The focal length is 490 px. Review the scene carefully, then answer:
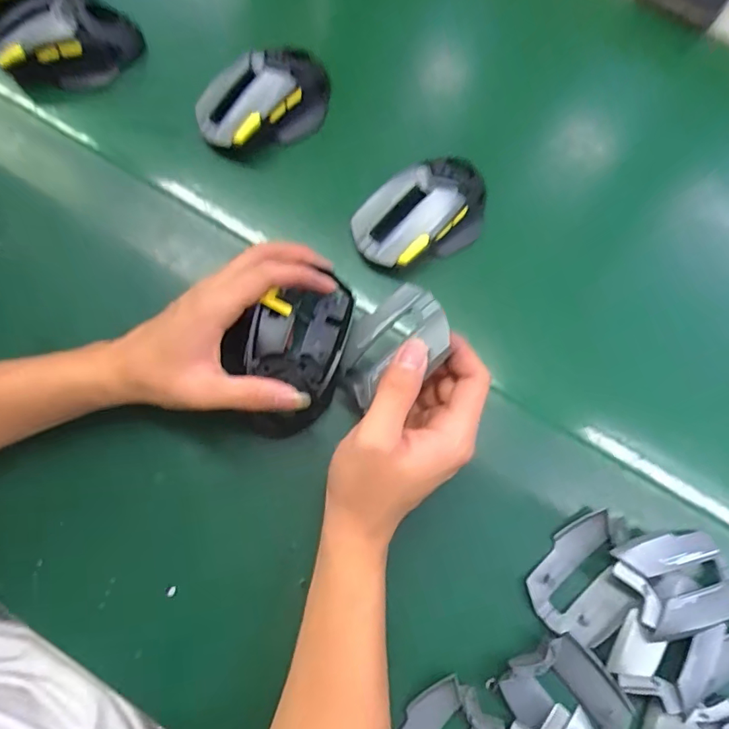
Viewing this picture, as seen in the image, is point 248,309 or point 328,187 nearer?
point 248,309

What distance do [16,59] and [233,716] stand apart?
51.1cm

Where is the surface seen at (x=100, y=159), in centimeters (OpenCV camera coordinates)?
(-23.2, -18.0, 42.9)

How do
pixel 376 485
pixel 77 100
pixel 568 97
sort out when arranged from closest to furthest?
pixel 376 485 < pixel 77 100 < pixel 568 97

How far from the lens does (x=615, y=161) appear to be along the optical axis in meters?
1.065

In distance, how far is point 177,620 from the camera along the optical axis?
0.323 m

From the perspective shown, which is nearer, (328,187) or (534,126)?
(328,187)

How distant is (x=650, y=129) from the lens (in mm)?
931

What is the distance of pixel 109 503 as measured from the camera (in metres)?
0.335

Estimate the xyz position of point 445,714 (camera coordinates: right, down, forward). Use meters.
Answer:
(0.051, 0.220, 0.307)

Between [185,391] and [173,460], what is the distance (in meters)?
0.067

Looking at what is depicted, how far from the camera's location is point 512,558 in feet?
1.081

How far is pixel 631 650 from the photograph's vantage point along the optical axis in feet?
0.980

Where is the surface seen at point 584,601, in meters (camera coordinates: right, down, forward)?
(0.144, 0.155, 0.320)

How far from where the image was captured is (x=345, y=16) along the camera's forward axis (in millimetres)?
589

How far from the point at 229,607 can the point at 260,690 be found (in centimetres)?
5.3

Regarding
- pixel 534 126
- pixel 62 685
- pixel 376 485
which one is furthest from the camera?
pixel 534 126

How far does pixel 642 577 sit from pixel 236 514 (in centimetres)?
26.5

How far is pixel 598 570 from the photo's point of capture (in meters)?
0.326

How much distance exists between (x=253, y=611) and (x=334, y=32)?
2.161ft

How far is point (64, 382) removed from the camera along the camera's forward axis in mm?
300

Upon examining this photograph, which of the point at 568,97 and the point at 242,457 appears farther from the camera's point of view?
the point at 568,97
